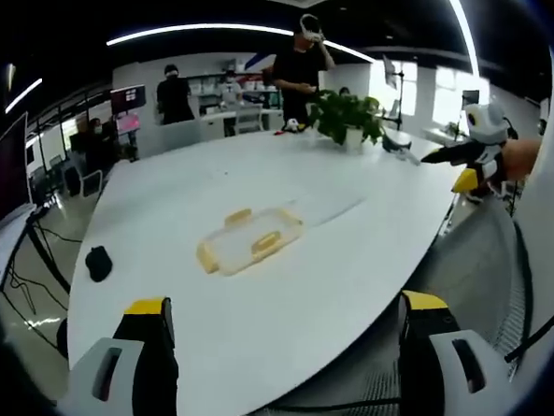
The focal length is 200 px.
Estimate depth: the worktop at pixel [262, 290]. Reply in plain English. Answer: 10.5 inches, roughly.
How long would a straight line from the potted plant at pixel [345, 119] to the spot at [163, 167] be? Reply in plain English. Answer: ~32.3 inches
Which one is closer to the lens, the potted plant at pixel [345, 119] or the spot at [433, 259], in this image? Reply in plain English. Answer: I'd say the spot at [433, 259].
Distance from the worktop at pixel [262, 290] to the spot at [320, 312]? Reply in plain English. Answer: About 3.5 inches.
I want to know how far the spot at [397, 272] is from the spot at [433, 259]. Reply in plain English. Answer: roughly 4.5 inches
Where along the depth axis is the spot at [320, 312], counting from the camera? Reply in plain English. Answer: 9.1 inches from the camera.
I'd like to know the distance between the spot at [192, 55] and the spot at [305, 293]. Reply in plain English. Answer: About 215.6 inches.
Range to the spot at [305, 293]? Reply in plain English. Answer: Depth: 10.3 inches.
